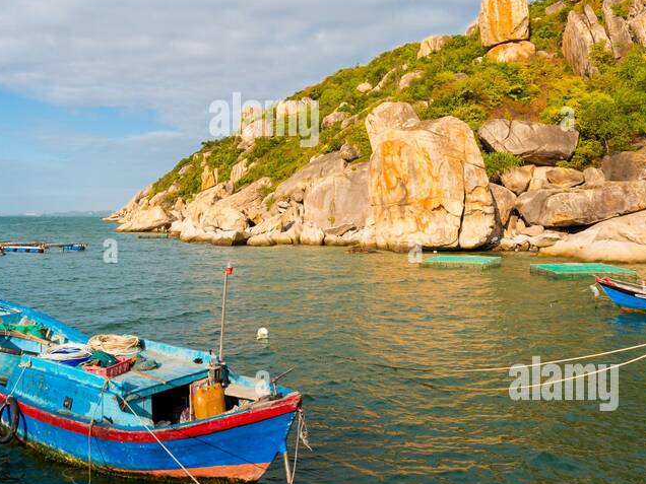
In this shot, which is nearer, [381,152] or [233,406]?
[233,406]

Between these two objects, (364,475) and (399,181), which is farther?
(399,181)

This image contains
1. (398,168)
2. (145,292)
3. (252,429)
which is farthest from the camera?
(398,168)

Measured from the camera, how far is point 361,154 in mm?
70780

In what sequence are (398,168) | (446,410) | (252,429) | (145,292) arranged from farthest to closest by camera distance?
(398,168)
(145,292)
(446,410)
(252,429)

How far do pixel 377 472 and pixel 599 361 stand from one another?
38.0 ft

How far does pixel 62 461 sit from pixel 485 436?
970cm

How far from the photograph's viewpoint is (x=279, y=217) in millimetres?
70002

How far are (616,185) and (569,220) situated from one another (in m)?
4.77

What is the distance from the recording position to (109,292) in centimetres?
3675

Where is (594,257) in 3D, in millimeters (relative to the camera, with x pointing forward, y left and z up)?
(46439, -20435, -804)

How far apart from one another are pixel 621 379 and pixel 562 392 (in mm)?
2516

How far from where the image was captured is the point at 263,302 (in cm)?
3142

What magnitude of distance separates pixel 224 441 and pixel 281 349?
34.9 ft

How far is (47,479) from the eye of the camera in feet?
40.2

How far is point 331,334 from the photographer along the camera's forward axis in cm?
2425

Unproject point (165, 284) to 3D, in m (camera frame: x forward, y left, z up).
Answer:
(40.02, 11.32, -2.89)

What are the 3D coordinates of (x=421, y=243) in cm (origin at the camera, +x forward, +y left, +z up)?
(5459, -882, 22)

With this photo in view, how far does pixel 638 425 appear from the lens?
15374mm

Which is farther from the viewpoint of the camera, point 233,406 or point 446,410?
point 446,410

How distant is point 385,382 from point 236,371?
4614 mm

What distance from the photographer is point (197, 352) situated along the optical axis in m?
14.3

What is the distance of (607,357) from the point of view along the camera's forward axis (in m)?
21.4
